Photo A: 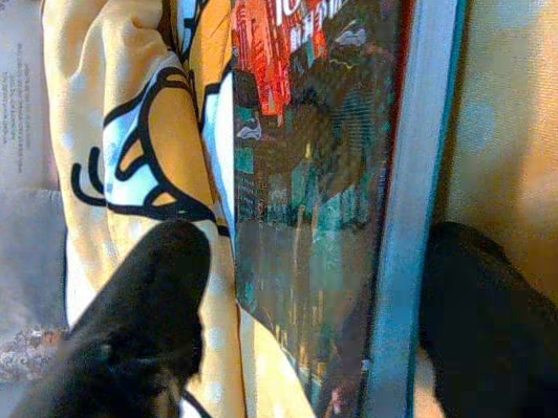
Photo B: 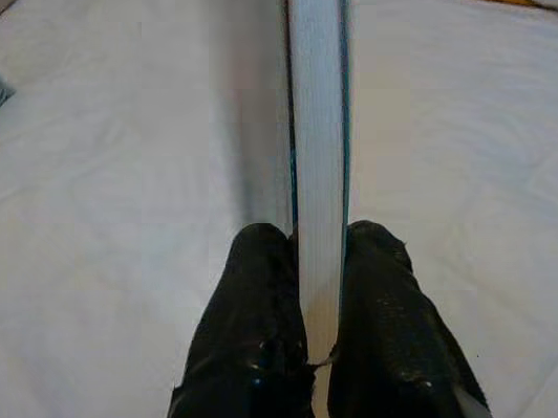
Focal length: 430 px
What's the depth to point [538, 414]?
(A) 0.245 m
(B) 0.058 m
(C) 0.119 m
A
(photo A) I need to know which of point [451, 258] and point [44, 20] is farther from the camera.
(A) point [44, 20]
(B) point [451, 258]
A
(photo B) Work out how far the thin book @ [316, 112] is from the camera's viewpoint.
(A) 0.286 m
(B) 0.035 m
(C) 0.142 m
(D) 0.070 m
D
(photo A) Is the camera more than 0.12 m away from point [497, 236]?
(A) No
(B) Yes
A
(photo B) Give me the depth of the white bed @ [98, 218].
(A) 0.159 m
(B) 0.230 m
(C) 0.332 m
C
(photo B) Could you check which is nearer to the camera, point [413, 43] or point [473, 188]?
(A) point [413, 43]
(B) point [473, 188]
B
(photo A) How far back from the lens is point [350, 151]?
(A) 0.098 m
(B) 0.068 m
A
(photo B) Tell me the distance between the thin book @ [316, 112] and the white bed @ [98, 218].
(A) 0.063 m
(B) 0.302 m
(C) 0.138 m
B
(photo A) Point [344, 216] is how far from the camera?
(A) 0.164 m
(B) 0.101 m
B
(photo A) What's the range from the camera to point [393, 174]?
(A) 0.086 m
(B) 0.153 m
A
